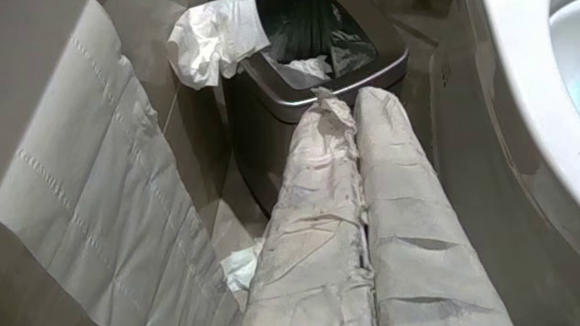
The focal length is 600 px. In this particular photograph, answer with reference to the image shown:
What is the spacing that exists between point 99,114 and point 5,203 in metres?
0.07

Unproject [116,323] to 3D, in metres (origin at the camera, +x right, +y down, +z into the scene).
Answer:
(-0.083, 0.076, 0.284)

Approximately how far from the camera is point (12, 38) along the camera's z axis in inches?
8.65

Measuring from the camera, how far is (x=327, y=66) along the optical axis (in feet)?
2.69

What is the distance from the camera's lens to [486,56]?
513 mm

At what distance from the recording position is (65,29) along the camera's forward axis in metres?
0.23

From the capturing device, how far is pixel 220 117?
868 mm

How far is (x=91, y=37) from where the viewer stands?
9.64 inches

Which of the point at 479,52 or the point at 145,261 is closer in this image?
the point at 145,261

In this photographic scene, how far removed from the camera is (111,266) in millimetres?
276

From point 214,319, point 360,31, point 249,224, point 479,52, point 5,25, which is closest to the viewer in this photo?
point 5,25

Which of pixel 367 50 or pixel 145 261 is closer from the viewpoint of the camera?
pixel 145 261

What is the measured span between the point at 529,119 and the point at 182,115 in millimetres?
395

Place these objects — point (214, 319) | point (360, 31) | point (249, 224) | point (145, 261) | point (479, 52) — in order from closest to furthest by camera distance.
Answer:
point (145, 261) → point (214, 319) → point (479, 52) → point (360, 31) → point (249, 224)

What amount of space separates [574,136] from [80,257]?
0.35m

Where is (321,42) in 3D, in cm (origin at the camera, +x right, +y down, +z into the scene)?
(4.2, -16.6, 81.3)

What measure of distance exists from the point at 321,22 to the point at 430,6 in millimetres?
464

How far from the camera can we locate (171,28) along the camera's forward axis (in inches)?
24.76

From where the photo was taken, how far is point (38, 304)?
1.308 feet

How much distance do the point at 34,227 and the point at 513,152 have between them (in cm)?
36.9

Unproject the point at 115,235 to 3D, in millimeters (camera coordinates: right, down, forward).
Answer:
(-81, 33, 277)

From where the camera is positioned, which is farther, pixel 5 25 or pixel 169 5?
pixel 169 5

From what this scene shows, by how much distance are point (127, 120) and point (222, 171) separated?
2.008 ft
